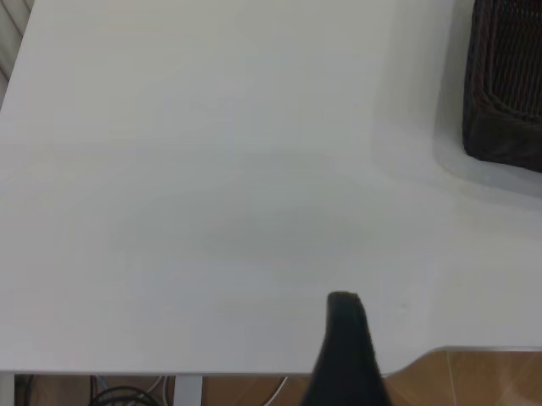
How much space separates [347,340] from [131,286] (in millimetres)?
417

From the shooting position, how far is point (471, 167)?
0.547 meters

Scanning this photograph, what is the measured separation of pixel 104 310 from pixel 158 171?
151mm

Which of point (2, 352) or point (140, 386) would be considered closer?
point (2, 352)

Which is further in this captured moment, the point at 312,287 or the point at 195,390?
the point at 195,390

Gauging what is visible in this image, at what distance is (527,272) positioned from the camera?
497 millimetres

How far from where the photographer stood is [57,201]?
20.65 inches

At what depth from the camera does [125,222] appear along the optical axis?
51.6 cm

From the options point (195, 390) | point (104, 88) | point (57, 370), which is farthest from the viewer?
point (195, 390)

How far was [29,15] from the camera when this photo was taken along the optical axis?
0.652m

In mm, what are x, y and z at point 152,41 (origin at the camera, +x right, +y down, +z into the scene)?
(-148, -199, 618)

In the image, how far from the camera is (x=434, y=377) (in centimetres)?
116.9

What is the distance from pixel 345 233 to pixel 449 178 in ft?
0.419

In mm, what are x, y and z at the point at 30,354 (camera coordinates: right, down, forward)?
(-217, 128, 460)

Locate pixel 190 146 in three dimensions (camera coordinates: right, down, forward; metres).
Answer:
(-0.093, -0.067, 0.555)

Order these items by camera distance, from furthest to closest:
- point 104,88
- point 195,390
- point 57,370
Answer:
point 195,390 → point 104,88 → point 57,370

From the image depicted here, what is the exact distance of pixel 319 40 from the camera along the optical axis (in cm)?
62.2

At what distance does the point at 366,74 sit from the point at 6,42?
0.422 metres

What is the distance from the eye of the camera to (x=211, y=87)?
58.9cm

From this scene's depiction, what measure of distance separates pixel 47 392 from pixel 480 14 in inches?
42.42

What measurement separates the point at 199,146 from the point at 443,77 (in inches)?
11.40

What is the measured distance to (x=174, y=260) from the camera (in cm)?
49.9
